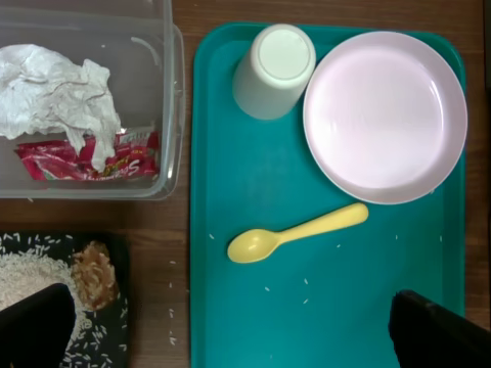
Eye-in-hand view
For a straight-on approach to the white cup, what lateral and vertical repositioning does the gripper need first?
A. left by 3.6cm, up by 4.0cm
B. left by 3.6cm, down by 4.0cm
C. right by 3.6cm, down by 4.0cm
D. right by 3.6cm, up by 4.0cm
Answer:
D
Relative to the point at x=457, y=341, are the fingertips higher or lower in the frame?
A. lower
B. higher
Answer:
B
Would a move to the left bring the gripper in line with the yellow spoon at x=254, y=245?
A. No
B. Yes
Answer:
A
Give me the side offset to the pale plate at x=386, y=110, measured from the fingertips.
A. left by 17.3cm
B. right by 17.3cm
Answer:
B
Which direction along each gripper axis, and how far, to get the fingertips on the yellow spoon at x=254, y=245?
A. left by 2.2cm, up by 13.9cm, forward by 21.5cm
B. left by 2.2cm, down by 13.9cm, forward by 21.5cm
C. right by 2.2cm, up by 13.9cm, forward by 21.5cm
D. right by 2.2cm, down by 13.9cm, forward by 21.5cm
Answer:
D
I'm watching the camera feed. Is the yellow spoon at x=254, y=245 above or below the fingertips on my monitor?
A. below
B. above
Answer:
B
